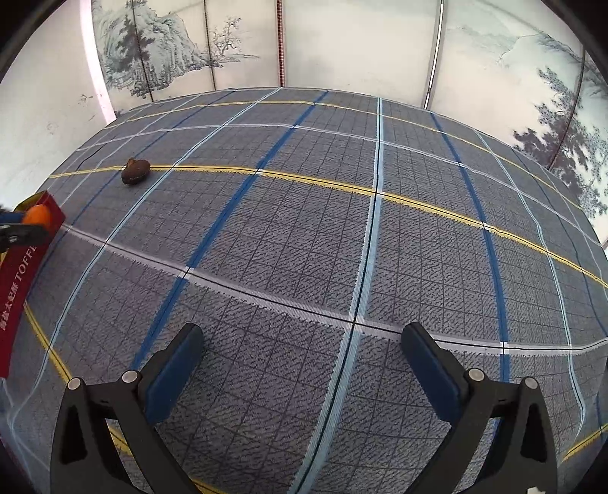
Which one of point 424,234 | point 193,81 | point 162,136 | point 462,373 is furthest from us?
point 193,81

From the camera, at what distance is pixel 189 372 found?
86mm

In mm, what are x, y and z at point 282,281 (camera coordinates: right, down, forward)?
(-12, 13, 132)

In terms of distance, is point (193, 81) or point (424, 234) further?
point (193, 81)

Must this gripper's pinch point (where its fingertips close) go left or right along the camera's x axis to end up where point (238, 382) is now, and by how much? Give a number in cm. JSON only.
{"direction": "left", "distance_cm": 3.2}

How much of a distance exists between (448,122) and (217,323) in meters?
0.475

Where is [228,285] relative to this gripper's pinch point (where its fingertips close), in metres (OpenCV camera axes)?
(-0.044, -0.021, 0.001)

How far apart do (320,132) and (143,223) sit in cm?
21.2

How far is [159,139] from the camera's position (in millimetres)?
270

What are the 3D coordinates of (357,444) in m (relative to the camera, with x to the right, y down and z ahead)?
(0.024, 0.084, 0.079)

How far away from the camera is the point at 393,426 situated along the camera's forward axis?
8.3 centimetres

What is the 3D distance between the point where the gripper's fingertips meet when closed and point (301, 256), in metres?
0.040

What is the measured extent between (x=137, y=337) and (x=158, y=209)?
11.3cm

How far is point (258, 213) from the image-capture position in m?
0.164

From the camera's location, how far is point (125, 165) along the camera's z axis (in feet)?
0.762

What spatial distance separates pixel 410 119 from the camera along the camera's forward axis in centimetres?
30.1

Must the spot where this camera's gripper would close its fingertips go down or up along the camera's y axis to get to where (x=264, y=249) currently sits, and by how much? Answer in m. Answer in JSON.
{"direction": "up", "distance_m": 0.043}

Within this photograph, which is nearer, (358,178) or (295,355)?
(295,355)

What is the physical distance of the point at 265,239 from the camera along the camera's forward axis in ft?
0.492

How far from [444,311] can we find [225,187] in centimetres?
18.6

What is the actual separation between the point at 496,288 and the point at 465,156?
8.34 inches

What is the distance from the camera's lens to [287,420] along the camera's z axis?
0.286 ft

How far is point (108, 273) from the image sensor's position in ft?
0.437

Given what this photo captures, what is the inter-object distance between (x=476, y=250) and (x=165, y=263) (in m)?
0.227

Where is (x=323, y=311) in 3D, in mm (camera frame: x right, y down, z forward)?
(11, 28, 121)

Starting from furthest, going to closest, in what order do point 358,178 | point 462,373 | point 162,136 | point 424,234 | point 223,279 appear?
point 162,136, point 358,178, point 424,234, point 223,279, point 462,373

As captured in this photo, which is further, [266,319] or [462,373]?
[266,319]
